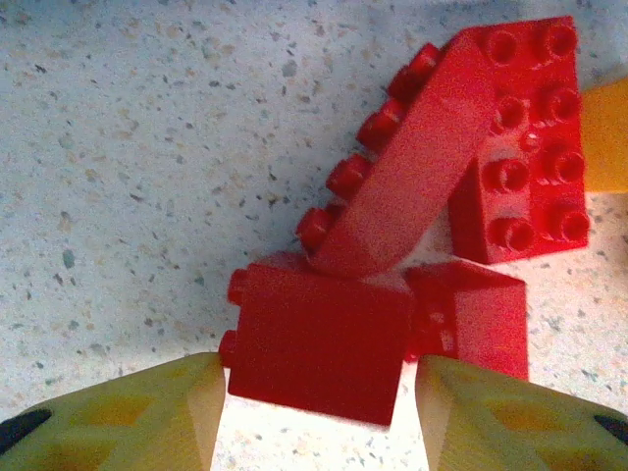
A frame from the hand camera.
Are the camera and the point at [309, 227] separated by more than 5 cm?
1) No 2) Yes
2) Yes
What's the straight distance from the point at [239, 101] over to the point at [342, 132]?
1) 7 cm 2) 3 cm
2) 3 cm
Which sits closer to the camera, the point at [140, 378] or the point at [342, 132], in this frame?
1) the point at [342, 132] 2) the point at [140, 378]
2) the point at [140, 378]
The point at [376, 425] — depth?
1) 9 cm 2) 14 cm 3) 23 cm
1) 9 cm
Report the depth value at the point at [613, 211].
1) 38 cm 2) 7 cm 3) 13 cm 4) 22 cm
3) 13 cm
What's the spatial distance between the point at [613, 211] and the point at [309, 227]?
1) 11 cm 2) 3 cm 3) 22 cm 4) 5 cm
1) 11 cm
